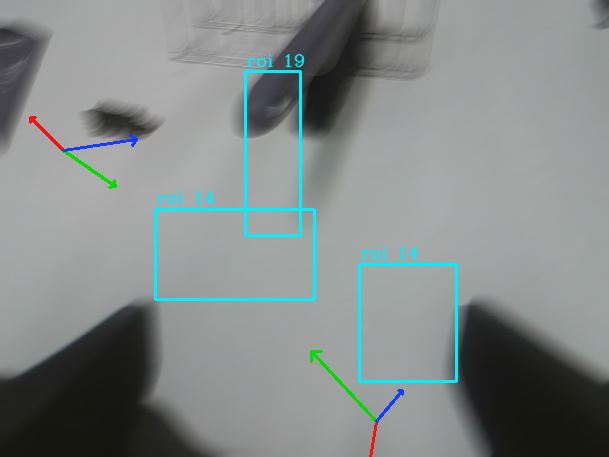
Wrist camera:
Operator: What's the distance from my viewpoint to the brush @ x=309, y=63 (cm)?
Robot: 39.8 centimeters
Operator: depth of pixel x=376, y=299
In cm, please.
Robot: 39.2 centimeters
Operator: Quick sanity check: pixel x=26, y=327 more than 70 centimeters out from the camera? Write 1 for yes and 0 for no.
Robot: 0
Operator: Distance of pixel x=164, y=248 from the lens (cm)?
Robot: 42.1 centimeters
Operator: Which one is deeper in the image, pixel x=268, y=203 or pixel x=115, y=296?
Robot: pixel x=268, y=203
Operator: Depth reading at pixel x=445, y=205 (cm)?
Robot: 45.6 centimeters
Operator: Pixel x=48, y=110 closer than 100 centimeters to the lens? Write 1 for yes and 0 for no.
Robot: 1
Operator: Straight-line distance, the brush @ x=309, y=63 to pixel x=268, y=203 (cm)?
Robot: 13.5 centimeters
